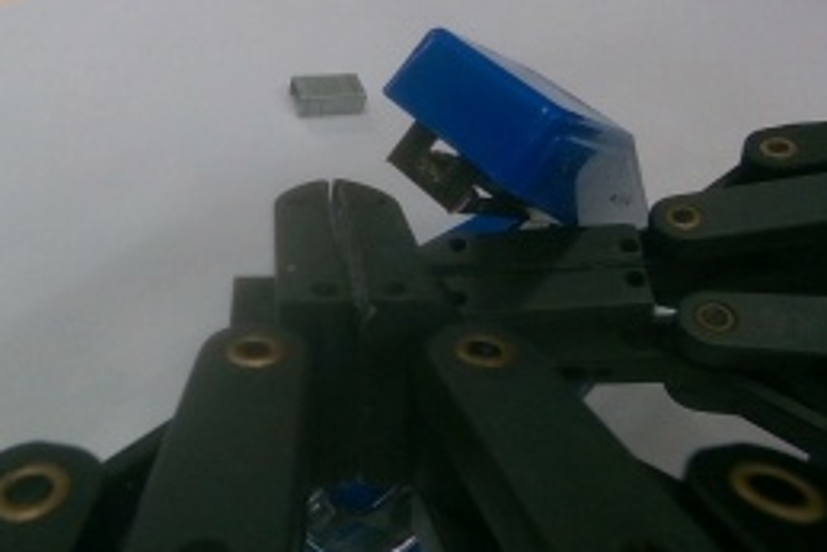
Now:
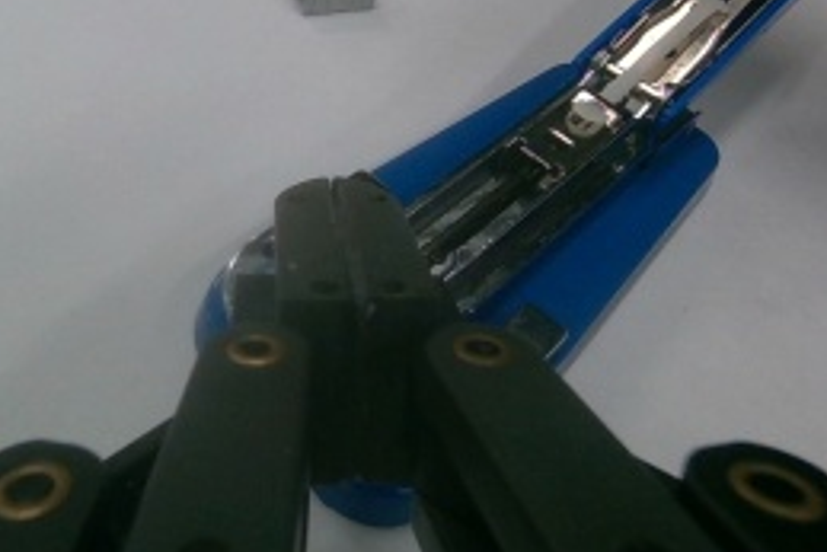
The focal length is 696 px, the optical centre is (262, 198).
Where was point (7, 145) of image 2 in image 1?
[22, 233]
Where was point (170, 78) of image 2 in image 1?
[174, 174]
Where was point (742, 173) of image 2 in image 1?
hidden
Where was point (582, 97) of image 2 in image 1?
moved
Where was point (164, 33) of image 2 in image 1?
[170, 128]
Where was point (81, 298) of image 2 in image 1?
[82, 388]
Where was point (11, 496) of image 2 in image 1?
on the gripper
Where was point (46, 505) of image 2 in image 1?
on the gripper
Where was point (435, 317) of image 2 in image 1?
on the gripper
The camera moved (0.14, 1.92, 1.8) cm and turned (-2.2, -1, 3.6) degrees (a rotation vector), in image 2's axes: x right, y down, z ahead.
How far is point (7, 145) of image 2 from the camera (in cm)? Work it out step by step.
In image 1: (22, 233)
Lens distortion: small
With the camera's turn undone = (22, 233) rotated by (2.2, 1, -3.6) degrees = (38, 221)
Disparity in y = 221 - 145 = 76 px
Pixels from centre = 221 - 198 = 23 px
Depth = (focal length * move down - pixels from centre * move ahead) / disparity = (696 * 1.92 - 23 * 1.8) / 76 = (1336.32 - 41.4) / 76 = 1294.92 / 76 = 17.0 cm
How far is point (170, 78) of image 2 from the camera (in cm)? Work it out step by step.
In image 1: (174, 174)
Lens distortion: small
With the camera's turn undone = (174, 174) rotated by (2.2, 1, -3.6) degrees = (184, 152)
Disparity in y = 152 - 78 = 74 px
Pixels from centre = 152 - 198 = -46 px
Depth = (focal length * move down - pixels from centre * move ahead) / disparity = (696 * 1.92 - (-46) * 1.8) / 74 = (1336.32 - (-82.8)) / 74 = 1419.12 / 74 = 19.2 cm
